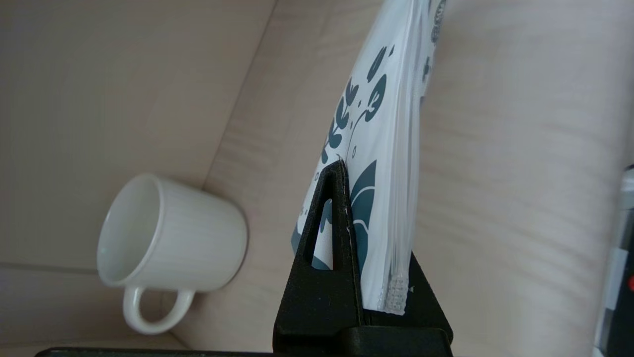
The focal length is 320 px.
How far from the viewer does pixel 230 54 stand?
0.394 metres

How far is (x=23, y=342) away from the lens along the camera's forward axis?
11.36 inches

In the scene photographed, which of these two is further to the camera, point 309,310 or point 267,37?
point 267,37

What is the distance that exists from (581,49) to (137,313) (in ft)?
1.214

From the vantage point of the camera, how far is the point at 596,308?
7.02 inches

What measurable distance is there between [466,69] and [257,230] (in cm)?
22.6

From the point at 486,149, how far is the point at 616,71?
0.086m

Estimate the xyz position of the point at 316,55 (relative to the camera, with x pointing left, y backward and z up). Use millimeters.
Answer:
(-1, -348, 134)

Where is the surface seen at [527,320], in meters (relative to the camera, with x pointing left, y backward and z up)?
(-0.120, -0.182, -0.079)

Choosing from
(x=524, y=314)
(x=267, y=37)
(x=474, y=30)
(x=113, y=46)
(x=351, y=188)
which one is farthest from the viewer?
(x=267, y=37)

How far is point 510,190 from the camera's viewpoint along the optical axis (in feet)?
0.676

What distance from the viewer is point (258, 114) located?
14.51 inches

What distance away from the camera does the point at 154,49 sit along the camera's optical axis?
0.332m

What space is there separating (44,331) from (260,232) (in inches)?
8.56

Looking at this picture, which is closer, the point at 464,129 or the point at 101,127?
the point at 464,129

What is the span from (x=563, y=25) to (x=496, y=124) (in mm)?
80

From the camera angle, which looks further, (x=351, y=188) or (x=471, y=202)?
(x=471, y=202)

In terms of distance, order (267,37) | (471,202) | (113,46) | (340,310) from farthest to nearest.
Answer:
(267,37), (113,46), (471,202), (340,310)

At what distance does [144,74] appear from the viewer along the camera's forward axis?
0.328 meters

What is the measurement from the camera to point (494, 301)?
19.3 centimetres

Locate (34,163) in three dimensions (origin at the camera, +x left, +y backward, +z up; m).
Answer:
(0.239, -0.275, 0.014)

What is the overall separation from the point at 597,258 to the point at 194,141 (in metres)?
0.368

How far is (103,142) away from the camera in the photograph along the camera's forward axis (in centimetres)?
31.0
